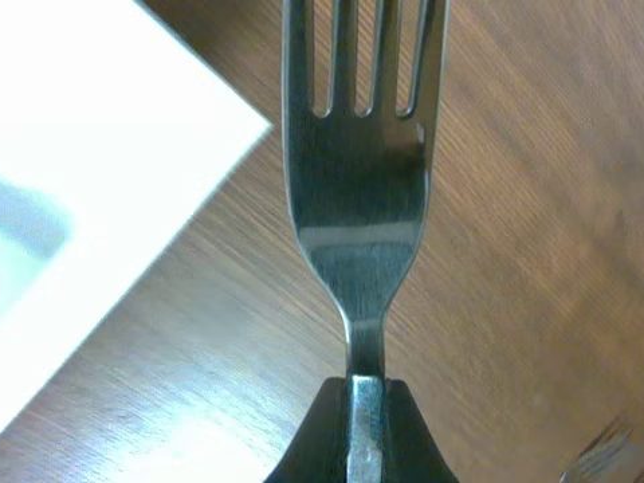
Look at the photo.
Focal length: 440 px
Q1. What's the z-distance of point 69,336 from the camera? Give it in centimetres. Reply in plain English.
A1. About 15.2 cm from the camera.

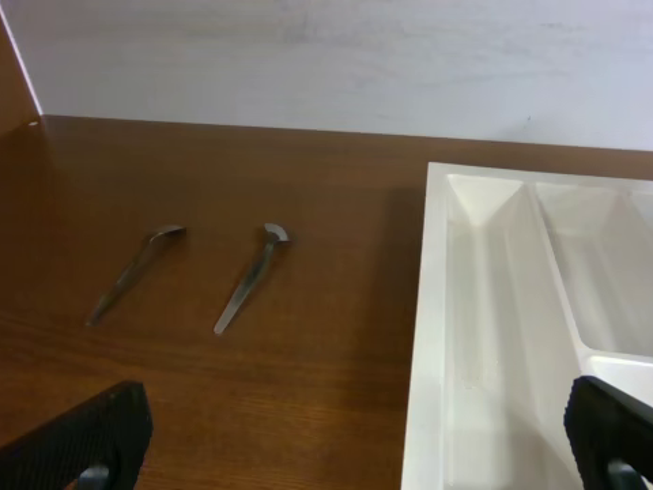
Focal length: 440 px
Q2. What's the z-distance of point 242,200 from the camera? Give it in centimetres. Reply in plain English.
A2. About 47.3 cm from the camera.

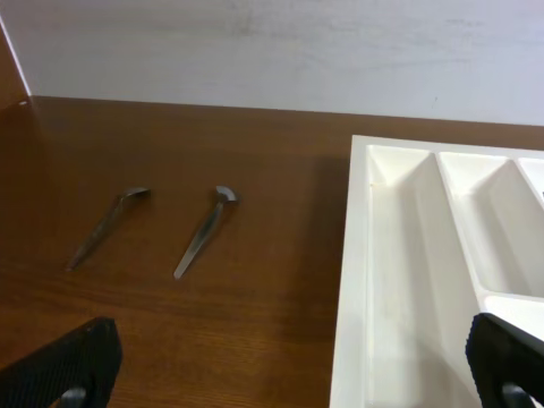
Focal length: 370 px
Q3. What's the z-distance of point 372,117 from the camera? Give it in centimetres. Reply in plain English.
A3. About 58.3 cm from the camera.

